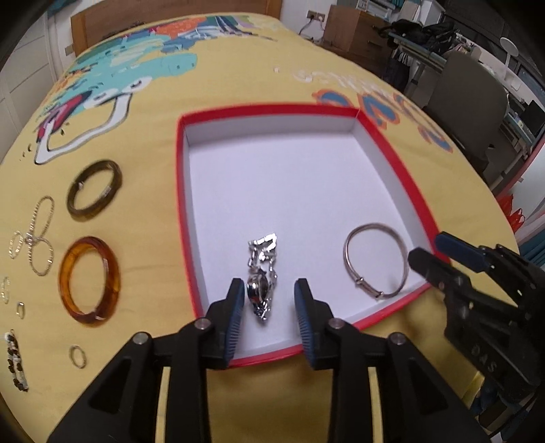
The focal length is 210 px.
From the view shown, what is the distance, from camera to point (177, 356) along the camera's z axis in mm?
58

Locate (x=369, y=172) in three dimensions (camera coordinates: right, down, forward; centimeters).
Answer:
(11.1, -6.4, 21.0)

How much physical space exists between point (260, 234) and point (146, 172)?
13.0cm

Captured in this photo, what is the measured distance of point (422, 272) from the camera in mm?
117

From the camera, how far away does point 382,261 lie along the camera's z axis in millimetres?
165

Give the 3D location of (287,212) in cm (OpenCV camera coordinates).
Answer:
(1.4, -1.4, 17.4)

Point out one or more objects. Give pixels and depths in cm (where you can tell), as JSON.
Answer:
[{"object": "red-rimmed white box", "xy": [184, 218], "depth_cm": 13.1}, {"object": "silver watch", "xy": [262, 279], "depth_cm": 13.7}, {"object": "chair", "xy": [470, 102]}, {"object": "amber bangle", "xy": [89, 281]}, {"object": "silver bangle", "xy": [374, 260]}, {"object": "beaded bracelet", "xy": [15, 361]}]

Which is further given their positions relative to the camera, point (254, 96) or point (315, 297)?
point (254, 96)

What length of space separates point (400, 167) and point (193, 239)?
201 millimetres

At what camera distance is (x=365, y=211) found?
186 mm

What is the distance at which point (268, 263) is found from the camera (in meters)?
0.151

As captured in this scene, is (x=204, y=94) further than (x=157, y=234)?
Yes

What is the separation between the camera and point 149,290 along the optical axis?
132 millimetres

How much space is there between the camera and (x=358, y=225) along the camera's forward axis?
0.178m

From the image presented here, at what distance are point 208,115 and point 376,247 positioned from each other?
0.197 metres

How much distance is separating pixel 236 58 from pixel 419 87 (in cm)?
172.8

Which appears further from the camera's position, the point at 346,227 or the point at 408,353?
the point at 346,227

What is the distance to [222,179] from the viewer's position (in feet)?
0.592
